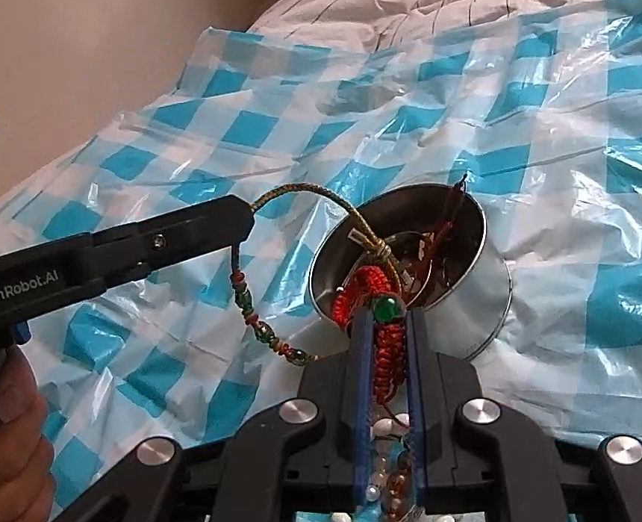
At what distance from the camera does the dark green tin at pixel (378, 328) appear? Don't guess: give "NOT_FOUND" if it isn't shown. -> NOT_FOUND
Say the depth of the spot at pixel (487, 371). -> 0.202 m
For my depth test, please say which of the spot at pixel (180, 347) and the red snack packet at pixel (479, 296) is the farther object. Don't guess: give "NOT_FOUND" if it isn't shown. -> NOT_FOUND
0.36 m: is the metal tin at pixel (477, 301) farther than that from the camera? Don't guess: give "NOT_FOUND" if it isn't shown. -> no
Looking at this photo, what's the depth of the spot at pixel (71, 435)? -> 0.302 m
